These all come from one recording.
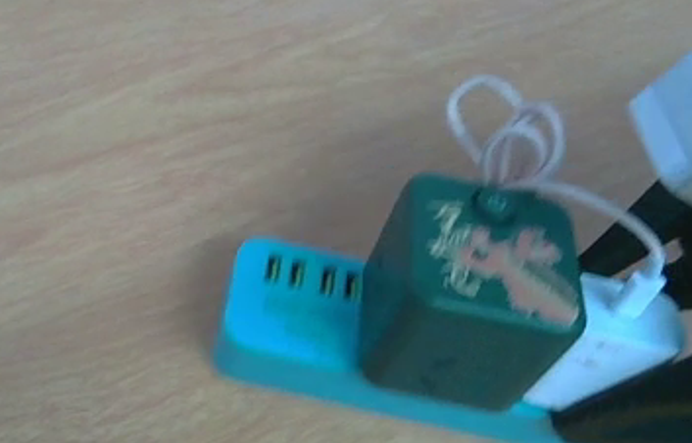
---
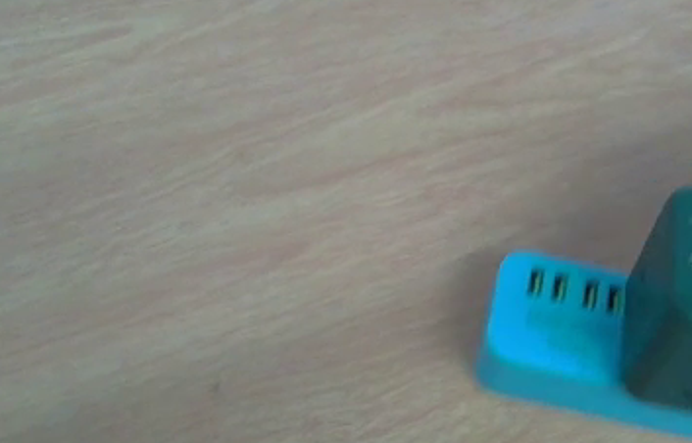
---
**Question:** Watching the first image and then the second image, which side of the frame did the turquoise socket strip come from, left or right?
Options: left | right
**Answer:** left

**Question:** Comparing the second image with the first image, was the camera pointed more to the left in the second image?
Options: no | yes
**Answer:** yes

